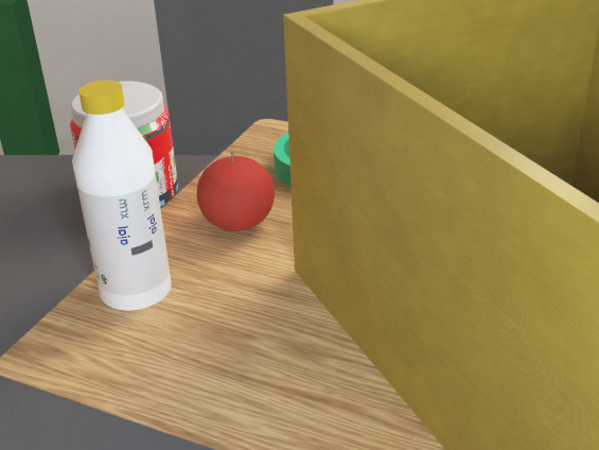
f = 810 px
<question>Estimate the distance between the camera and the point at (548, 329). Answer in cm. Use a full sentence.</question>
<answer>The point at (548, 329) has a depth from the camera of 38.3 cm.</answer>
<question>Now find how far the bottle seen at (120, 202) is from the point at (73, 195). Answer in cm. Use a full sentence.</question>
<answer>The distance of the point at (73, 195) from the bottle seen at (120, 202) is about 22.6 cm.</answer>
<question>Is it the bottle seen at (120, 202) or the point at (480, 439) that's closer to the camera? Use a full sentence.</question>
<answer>Looking at the bottle seen at (120, 202) and the point at (480, 439), what sits nearer the lens is the point at (480, 439).</answer>
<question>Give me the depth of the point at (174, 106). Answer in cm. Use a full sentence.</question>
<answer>The picture puts the point at (174, 106) at a depth of 247.9 cm.</answer>
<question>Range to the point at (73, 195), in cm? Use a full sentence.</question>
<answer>Along the camera's viewing axis, the point at (73, 195) is 79.6 cm out.</answer>
